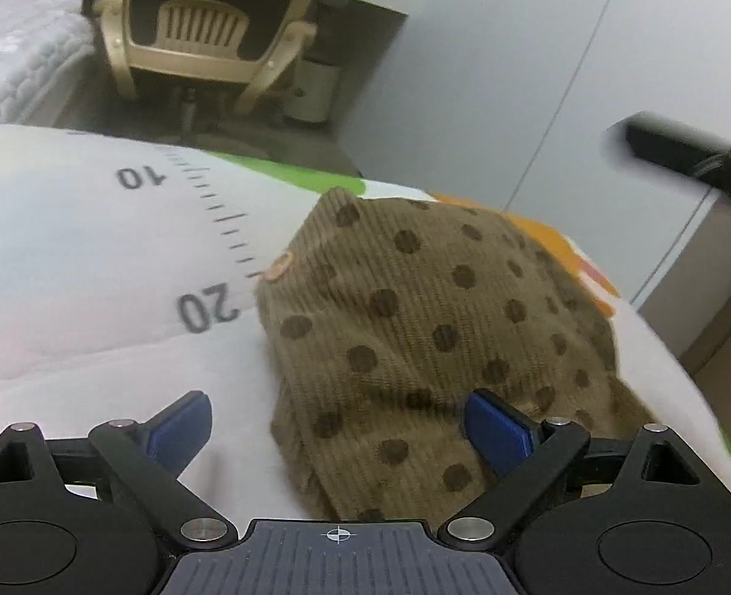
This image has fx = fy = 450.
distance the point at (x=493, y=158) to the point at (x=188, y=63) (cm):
71.7
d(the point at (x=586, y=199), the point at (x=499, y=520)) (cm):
84.6
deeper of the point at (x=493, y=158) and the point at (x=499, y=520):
point at (x=493, y=158)
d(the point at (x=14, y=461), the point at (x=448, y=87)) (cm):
129.0
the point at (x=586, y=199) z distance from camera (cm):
77.6
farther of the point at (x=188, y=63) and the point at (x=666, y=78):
point at (x=188, y=63)
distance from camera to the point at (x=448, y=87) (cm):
115.8
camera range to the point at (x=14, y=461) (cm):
6.9
